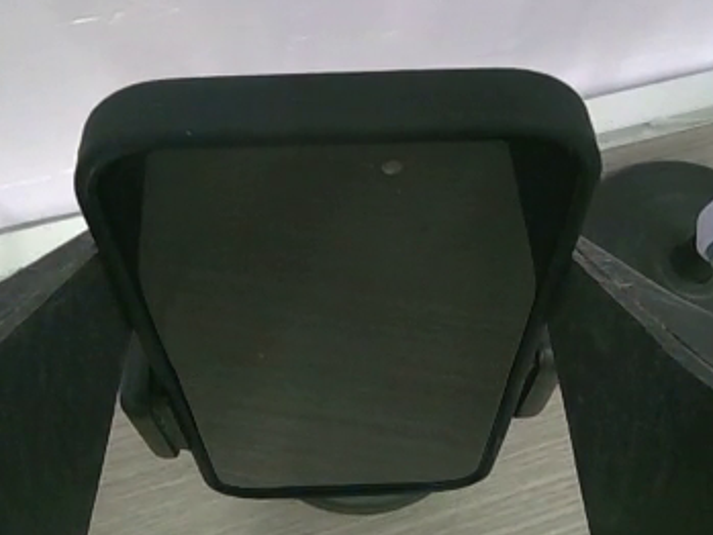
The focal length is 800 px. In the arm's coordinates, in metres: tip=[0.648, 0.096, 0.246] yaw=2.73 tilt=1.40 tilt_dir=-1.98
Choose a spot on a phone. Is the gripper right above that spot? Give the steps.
Phone: at (336, 248)
Spot straight below the gripper: (339, 250)
Offset right in the image ~ 0.000 m
Offset up in the image ~ -0.011 m
Image right, in the arm's axes = (cos(yaw), sin(yaw)) = (cos(2.73), sin(2.73)) = (-0.916, 0.400)
Image up, in the arm's axes = (-sin(yaw), cos(yaw)) = (-0.400, -0.916)
Move = offset right * image right + offset up * image up = 0.000 * (-0.916, 0.400) + (-0.011) * (-0.400, -0.916) = (0.004, 0.010) m
Target = tip + move = (0.648, 0.096) + (0.004, 0.010) = (0.652, 0.106) m
Length of the move = sqrt(0.004**2 + 0.010**2) = 0.011 m
Lined up (within 0.02 m)? 0.011 < 0.02, so yes
